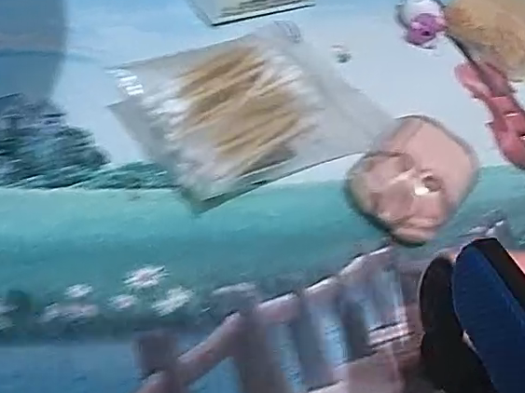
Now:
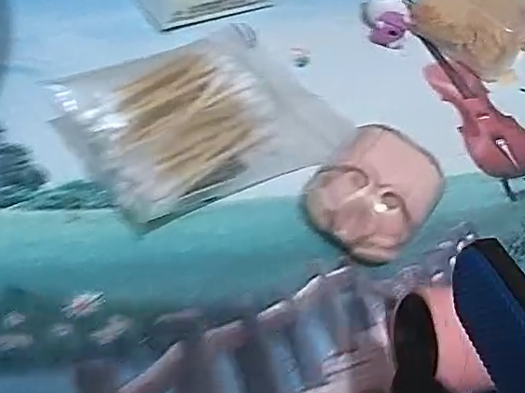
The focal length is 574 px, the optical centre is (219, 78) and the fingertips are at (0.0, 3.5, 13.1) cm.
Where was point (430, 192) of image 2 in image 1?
[465, 180]
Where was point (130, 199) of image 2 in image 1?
[191, 179]
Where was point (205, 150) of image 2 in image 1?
[259, 135]
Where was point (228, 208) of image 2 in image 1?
[279, 190]
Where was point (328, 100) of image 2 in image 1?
[368, 94]
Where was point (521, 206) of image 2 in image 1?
out of view
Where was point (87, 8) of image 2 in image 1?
[138, 3]
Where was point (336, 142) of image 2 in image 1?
[376, 133]
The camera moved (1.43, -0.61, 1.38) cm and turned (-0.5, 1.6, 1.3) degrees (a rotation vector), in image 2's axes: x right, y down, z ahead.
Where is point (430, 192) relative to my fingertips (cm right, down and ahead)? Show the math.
Same point in image 1: (465, 180)
Lens distortion: large, but it has little effect on this depth
With the camera's turn undone = (465, 180) rotated by (0.5, -1.6, -1.3) degrees = (448, 168)
Disparity in y = 168 - 192 = -24 px
Pixels from centre = 168 - 78 = 90 px
Depth = (focal length * move down - pixels from centre * move ahead) / disparity = (574 * (-0.61) - 90 * 1.38) / (-24) = (-350.14 - 124.2) / (-24) = -474.34 / (-24) = 19.8 cm
Right of the camera: about 7.7 cm
Down from the camera: about 4.2 cm
Offset = (right, down, depth) - fingertips = (7.7, 4.2, 19.8) - (0.0, 3.5, 13.1) = (7.7, 0.7, 6.7) cm
Between the fingers? no
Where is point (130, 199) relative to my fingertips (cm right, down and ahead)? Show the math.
Same point in image 1: (191, 179)
Lens distortion: small
With the camera's turn undone = (191, 179) rotated by (0.5, -1.6, -1.3) degrees = (177, 175)
Disparity in x = 177 - 130 = 47 px
Pixels from centre = 177 - 219 = -42 px
Depth = (focal length * move right - pixels from centre * move ahead) / disparity = (574 * 1.43 - (-42) * 1.38) / 47 = (820.82 - (-57.96)) / 47 = 878.78 / 47 = 18.7 cm
Right of the camera: about -3.0 cm
Down from the camera: about 4.1 cm
Offset = (right, down, depth) - fingertips = (-3.0, 4.1, 18.7) - (0.0, 3.5, 13.1) = (-3.0, 0.6, 5.6) cm
Between the fingers? no
